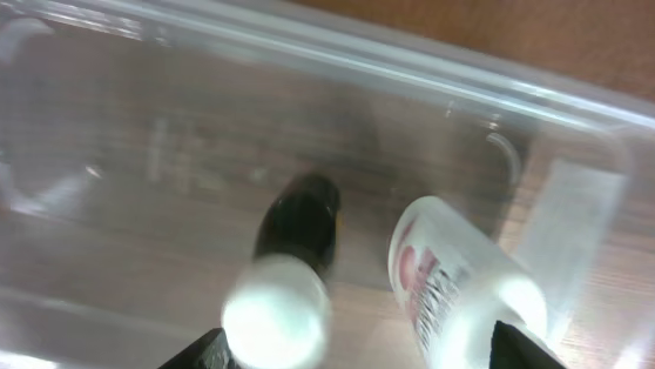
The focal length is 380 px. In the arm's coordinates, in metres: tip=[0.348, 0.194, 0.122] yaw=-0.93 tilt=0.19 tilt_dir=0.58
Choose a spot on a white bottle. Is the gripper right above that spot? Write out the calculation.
White bottle: at (461, 287)
Spot straight below the gripper: (343, 217)
Error right in the picture ~ 0.040 m
Error up in the picture ~ 0.002 m
Picture right, in the arm's axes = (cos(yaw), sin(yaw)) = (cos(-0.93), sin(-0.93)) = (0.598, -0.802)
Picture up, in the arm's axes = (-sin(yaw), cos(yaw)) = (0.802, 0.598)
Move = error right * picture right + error up * picture up = 0.040 * (0.598, -0.802) + 0.002 * (0.802, 0.598) = (0.026, -0.031) m
Goal = tip + move = (0.348, 0.194) + (0.026, -0.031) = (0.374, 0.163) m
Distance to move = sqrt(0.026**2 + (-0.031)**2) = 0.040 m
Lined up (within 0.02 m)? 0.040 >= 0.02, so no
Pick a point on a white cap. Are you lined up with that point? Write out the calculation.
White cap: at (276, 307)
Spot straight below the gripper: (343, 217)
Error right in the picture ~ -0.019 m
Error up in the picture ~ 0.004 m
Picture right, in the arm's axes = (cos(yaw), sin(yaw)) = (cos(-0.93), sin(-0.93)) = (0.598, -0.802)
Picture up, in the arm's axes = (-sin(yaw), cos(yaw)) = (0.802, 0.598)
Move = error right * picture right + error up * picture up = -0.019 * (0.598, -0.802) + 0.004 * (0.802, 0.598) = (-0.008, 0.018) m
Goal = tip + move = (0.348, 0.194) + (-0.008, 0.018) = (0.340, 0.212) m
Distance to move = sqrt((-0.008)**2 + 0.018**2) = 0.01970 m
Lined up (within 0.02 m)? 0.01970 < 0.02, so yes
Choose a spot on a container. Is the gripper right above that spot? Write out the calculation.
Container: at (159, 106)
Spot straight below the gripper: (343, 217)
Error right in the picture ~ -0.101 m
Error up in the picture ~ 0.063 m
Picture right, in the arm's axes = (cos(yaw), sin(yaw)) = (cos(-0.93), sin(-0.93)) = (0.598, -0.802)
Picture up, in the arm's axes = (-sin(yaw), cos(yaw)) = (0.802, 0.598)
Move = error right * picture right + error up * picture up = -0.101 * (0.598, -0.802) + 0.063 * (0.802, 0.598) = (-0.010, 0.119) m
Goal = tip + move = (0.348, 0.194) + (-0.010, 0.119) = (0.338, 0.313) m
Distance to move = sqrt((-0.010)**2 + 0.119**2) = 0.119 m
Lined up (within 0.02 m)? 0.119 >= 0.02, so no
